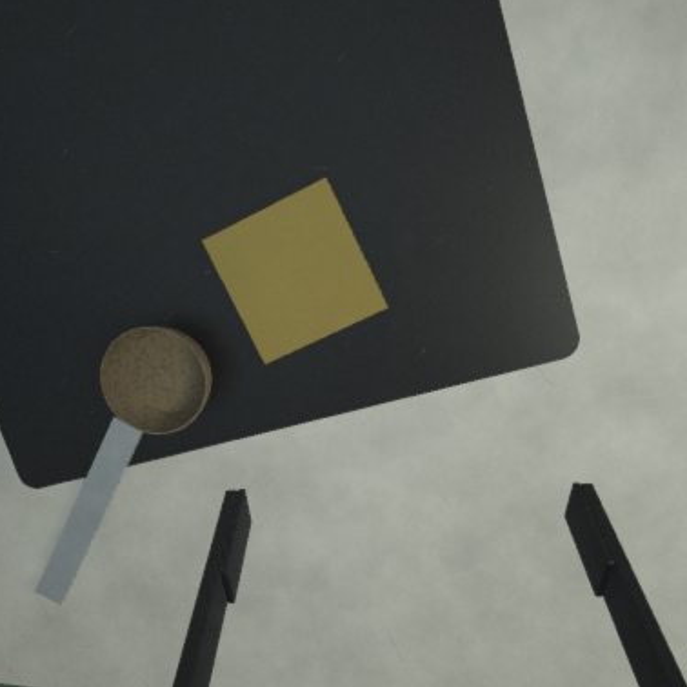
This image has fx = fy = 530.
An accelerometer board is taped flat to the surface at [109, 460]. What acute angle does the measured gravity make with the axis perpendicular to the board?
0 deg
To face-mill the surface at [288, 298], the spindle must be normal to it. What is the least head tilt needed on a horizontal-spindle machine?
90 deg
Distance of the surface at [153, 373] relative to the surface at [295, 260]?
14.5cm
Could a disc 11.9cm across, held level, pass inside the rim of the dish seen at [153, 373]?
no
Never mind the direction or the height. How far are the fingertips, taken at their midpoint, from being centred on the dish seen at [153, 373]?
19.2cm
